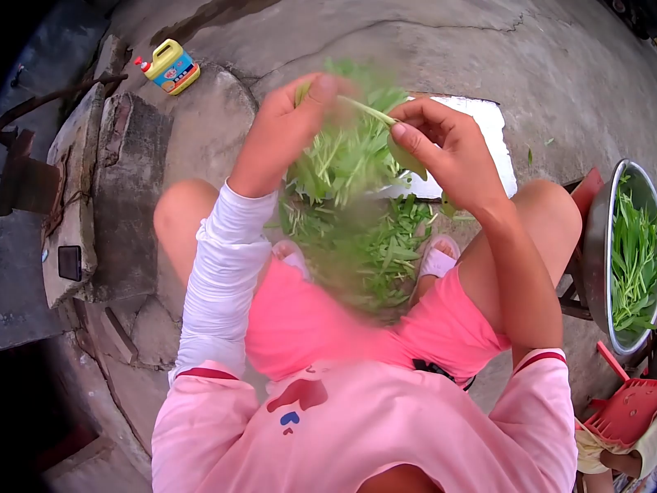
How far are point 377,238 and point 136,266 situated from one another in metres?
0.69

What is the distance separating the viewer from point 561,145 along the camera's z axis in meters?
0.52

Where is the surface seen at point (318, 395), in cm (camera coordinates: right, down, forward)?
(-1.4, 15.9, 23.6)

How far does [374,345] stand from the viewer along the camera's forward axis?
0.39m

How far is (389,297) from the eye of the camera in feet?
2.08

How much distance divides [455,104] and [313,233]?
1.811 ft

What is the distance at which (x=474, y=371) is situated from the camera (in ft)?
1.09

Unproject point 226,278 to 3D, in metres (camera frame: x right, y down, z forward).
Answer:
(-0.100, 0.031, 0.230)

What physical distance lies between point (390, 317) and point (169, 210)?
0.58 meters

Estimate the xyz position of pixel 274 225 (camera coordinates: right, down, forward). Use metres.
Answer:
(-0.146, -0.057, 0.664)

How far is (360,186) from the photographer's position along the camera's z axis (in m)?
0.49

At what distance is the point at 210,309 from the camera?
0.24 metres

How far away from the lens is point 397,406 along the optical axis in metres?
0.22

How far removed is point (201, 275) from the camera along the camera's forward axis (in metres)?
0.23

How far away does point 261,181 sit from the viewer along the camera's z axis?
0.20 metres
